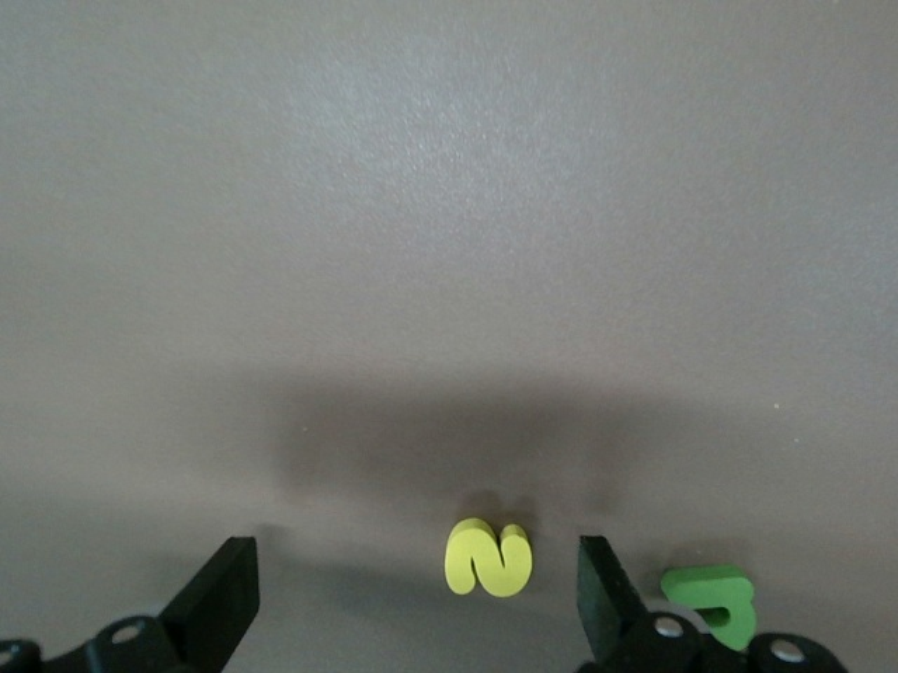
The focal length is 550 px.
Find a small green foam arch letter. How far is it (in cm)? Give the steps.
Position in the image: (712, 604)
Edge pixels: (700, 615), (737, 568)
Size in pixels = √((737 - 700)² + (615 - 568)²) = 60 px
Actual size ≈ 1.8 cm
Depth = focal length × actual size / size in pixels = 550 × 1.8 / 60 = 16.5 cm
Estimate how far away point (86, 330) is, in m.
0.16
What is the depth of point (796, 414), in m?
0.16
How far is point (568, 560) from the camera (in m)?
0.16
